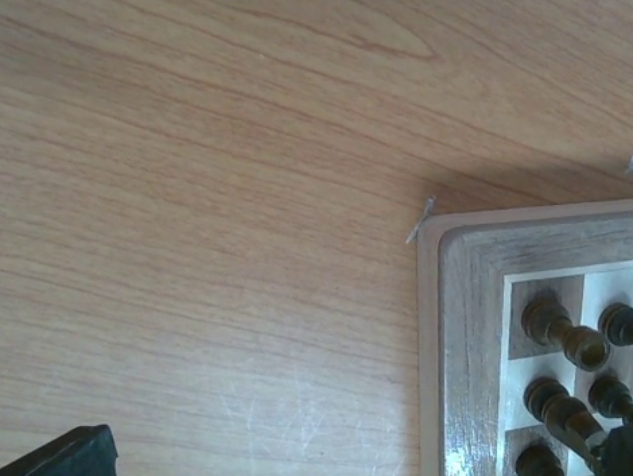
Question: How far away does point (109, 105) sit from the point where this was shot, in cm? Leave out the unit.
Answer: 17.5

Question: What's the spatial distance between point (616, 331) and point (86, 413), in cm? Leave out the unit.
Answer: 19.7

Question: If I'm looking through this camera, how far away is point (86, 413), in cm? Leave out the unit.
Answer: 19.2

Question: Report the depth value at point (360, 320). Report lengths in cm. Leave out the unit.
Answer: 20.3

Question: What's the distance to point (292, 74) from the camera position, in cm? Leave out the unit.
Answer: 18.2

